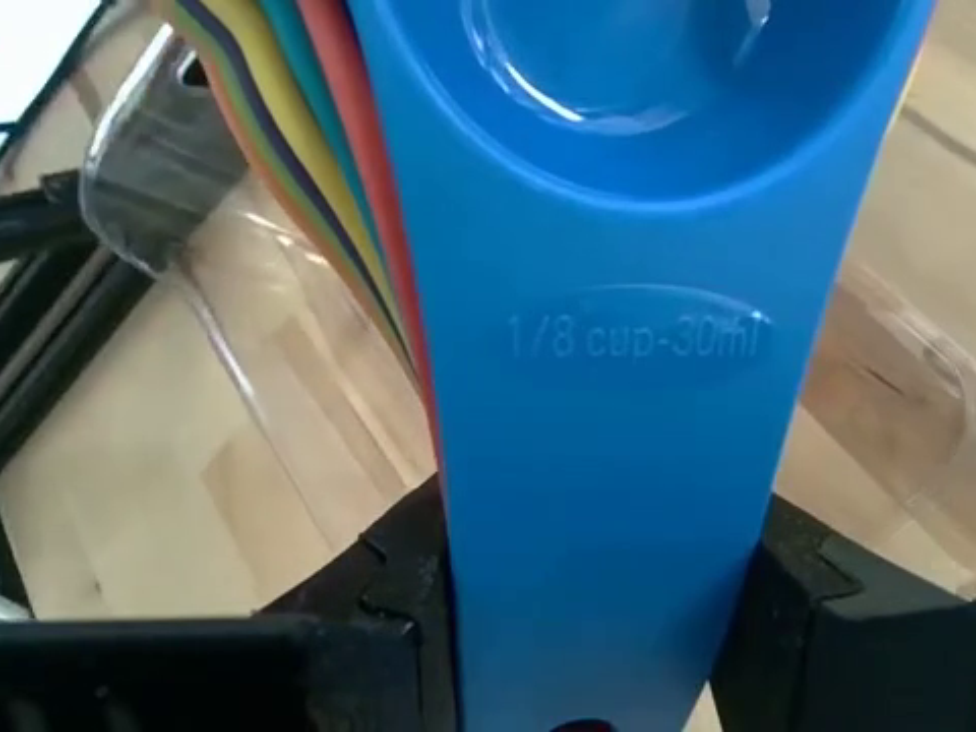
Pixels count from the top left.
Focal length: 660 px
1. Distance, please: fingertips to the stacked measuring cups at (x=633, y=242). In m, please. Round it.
roughly 0.06 m
